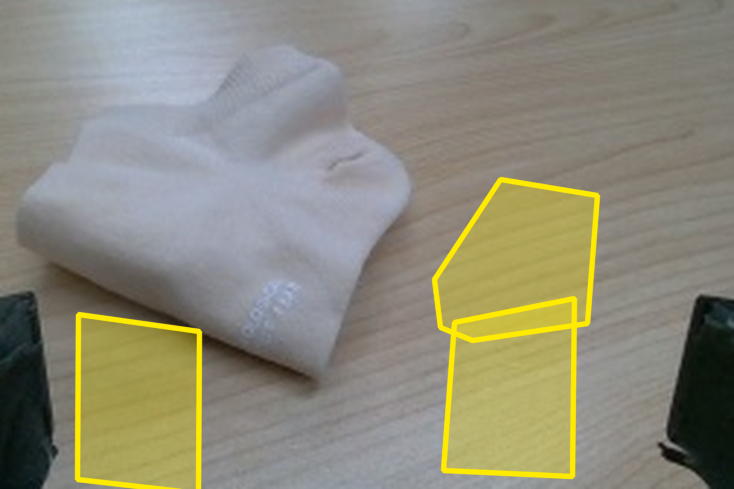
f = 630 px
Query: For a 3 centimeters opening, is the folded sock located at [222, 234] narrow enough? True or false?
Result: False
